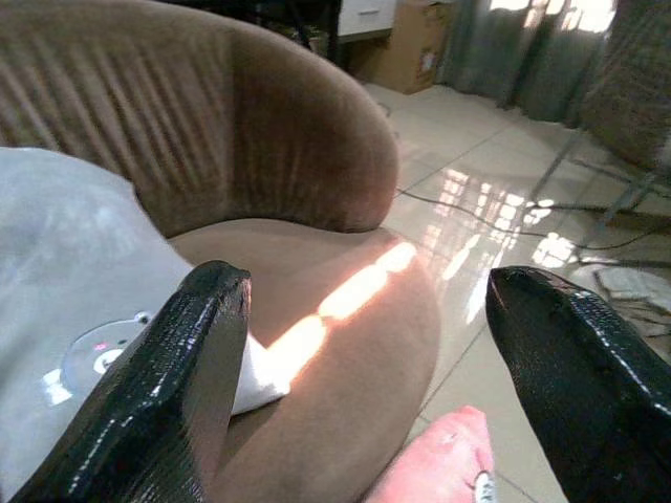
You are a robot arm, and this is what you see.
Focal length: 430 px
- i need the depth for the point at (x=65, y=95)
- Around 0.610 m.
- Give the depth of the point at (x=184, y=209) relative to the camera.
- Around 0.770 m.
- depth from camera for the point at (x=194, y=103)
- Around 0.730 m.
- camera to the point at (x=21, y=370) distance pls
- Around 0.333 m.
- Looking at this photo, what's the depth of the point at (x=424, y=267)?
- Around 0.828 m.
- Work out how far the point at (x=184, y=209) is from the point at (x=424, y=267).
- Around 0.462 m.
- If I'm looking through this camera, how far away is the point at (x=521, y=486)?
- Around 0.867 m.
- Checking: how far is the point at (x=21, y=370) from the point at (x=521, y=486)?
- Around 0.908 m.
